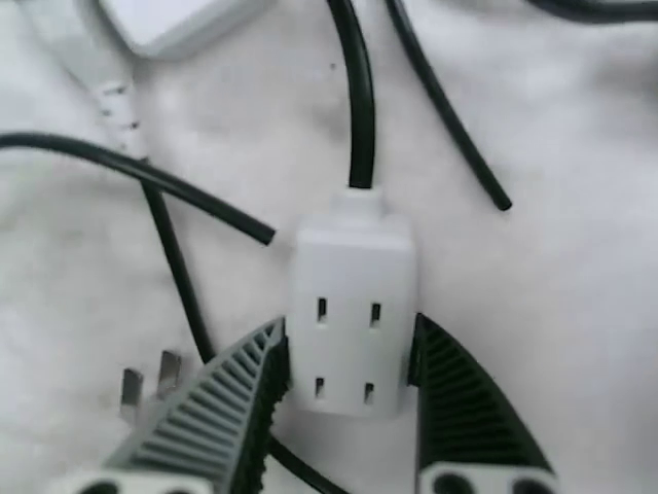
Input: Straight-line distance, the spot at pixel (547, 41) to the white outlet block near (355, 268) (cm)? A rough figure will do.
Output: 6
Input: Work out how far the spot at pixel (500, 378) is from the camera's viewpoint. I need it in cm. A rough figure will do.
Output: 13
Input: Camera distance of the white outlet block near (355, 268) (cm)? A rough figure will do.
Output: 10
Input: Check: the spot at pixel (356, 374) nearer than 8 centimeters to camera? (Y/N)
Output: N
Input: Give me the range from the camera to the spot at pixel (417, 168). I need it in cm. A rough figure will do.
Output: 10
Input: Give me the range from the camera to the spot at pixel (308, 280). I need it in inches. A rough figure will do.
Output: 4
